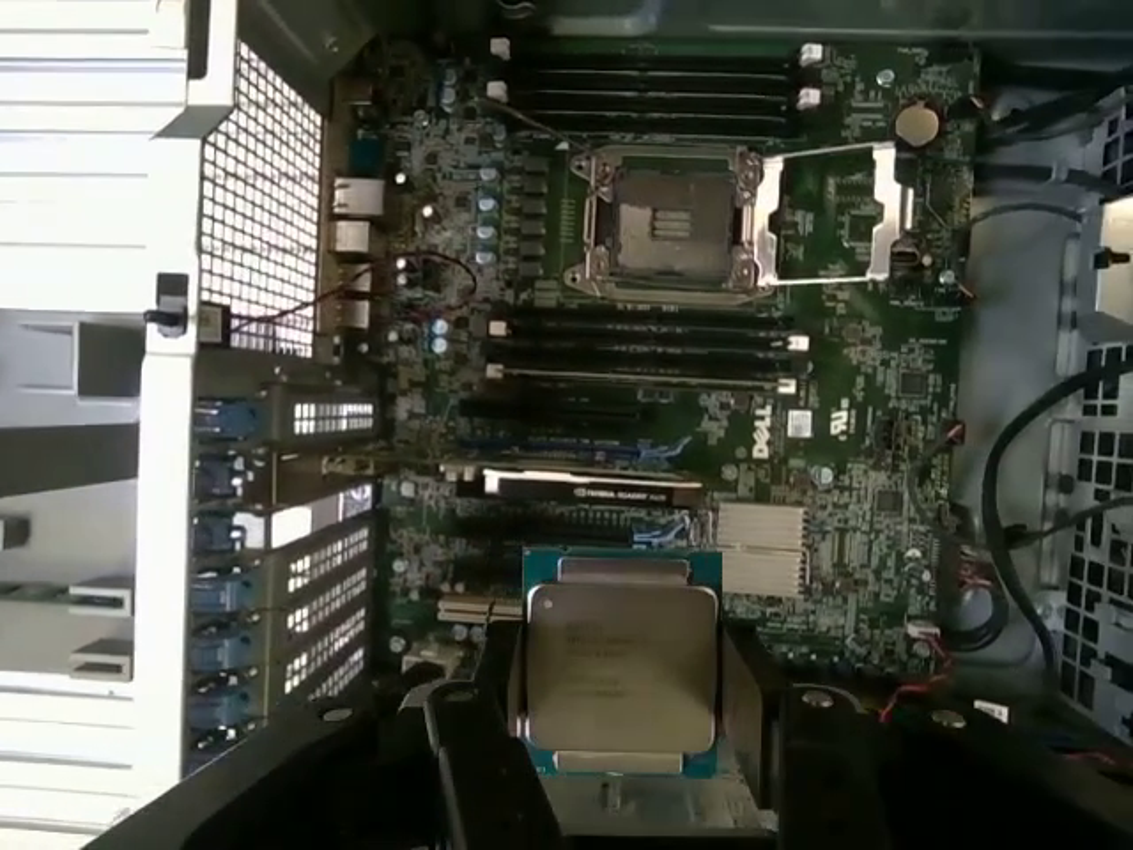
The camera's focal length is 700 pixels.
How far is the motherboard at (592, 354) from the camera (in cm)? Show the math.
Actual size: about 29.3 cm
Opposite edges: (367, 351), (957, 360)
Size in the image = sqrt((957 - 367)^2 + (360 - 351)^2) = 590 px
Depth = focal length * actual size / size in the image = 700 * 29.3 / 590 = 34.8 cm
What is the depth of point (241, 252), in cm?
25.6
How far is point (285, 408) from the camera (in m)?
0.260
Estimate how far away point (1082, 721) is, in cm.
32.5
